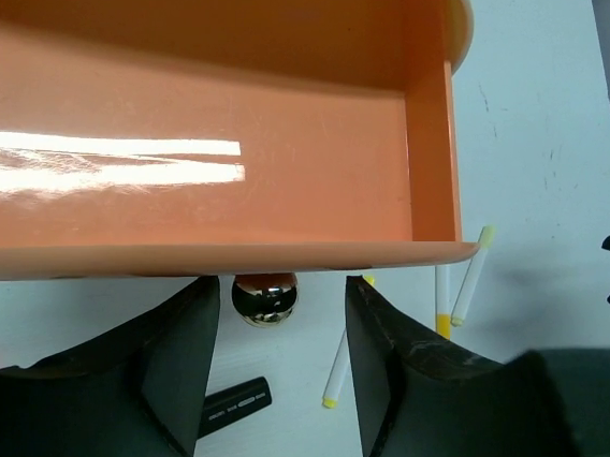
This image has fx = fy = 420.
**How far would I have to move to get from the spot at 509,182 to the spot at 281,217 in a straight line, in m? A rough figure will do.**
0.43

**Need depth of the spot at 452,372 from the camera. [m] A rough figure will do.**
0.07

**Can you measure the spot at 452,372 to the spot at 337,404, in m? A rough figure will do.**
0.34

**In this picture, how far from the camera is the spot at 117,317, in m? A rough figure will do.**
0.30

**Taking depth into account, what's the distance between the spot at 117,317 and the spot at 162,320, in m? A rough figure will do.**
0.23

